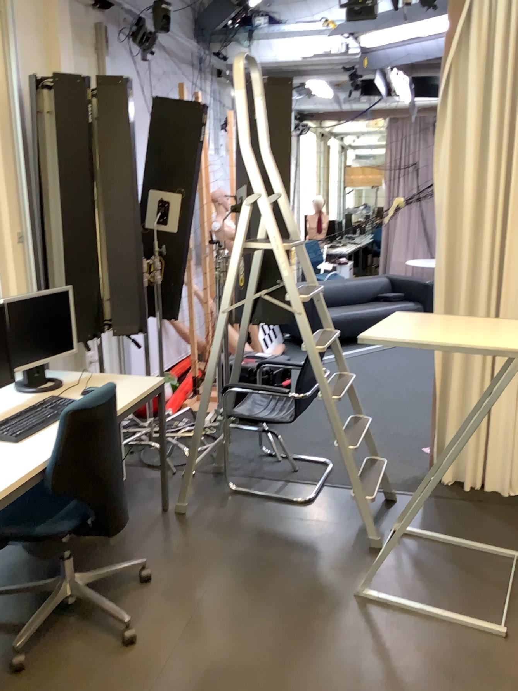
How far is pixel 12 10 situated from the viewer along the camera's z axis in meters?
3.11

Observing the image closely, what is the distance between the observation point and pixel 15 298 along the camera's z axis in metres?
2.97

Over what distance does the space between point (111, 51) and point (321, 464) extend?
3.08 metres

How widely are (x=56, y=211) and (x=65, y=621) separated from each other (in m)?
2.02

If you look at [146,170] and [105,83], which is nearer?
[105,83]

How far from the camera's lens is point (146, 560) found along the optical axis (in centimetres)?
280

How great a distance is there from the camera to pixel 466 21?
2984 millimetres

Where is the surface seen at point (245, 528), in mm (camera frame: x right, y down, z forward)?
(-67, 914, 3099)

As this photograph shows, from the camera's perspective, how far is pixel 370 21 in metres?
3.45

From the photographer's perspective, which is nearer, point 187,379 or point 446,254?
point 446,254

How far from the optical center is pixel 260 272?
10.9 feet

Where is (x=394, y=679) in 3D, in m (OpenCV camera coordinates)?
(0.46, 1.14, 2.12)

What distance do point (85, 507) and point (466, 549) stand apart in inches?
67.1

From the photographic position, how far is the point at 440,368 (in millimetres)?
3470

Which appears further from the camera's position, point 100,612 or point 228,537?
point 228,537

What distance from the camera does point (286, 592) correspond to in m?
2.59

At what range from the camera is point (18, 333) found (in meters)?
2.80

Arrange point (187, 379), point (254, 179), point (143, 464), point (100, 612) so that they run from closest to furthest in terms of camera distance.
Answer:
1. point (100, 612)
2. point (254, 179)
3. point (143, 464)
4. point (187, 379)

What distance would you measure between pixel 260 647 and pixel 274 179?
80.0 inches

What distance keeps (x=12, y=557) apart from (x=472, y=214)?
2.71 meters

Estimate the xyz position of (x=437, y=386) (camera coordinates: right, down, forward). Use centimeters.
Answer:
(100, 23, 347)

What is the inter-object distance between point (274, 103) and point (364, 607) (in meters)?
2.50

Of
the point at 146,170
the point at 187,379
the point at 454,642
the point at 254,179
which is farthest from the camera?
the point at 187,379
